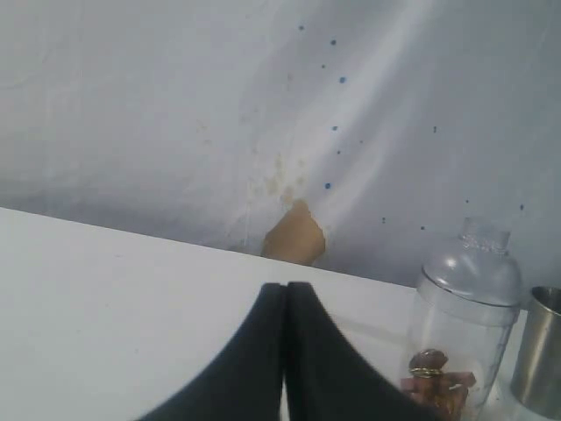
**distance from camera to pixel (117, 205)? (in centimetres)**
~84.4 cm

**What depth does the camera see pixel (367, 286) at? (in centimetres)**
~72.4 cm

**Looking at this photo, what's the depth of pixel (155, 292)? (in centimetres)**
~58.9 cm

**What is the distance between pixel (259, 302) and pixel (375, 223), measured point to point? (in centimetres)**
~74.4 cm

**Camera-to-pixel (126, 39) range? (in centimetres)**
~76.2 cm

